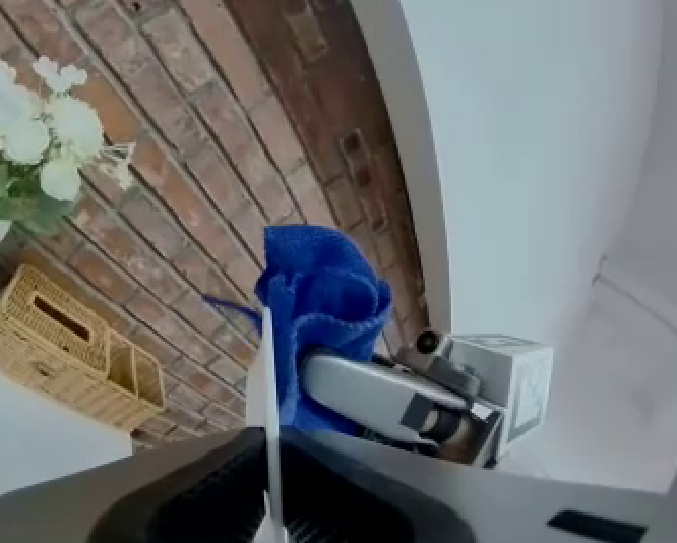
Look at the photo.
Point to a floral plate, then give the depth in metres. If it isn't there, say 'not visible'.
not visible
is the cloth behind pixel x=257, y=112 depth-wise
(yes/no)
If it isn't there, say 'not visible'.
No
